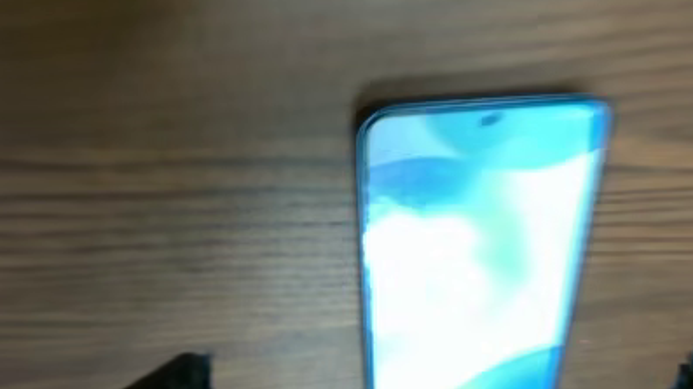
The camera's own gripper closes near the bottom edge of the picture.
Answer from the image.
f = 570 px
Q: how far are the fingertips from the phone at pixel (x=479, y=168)?
0.086 m.

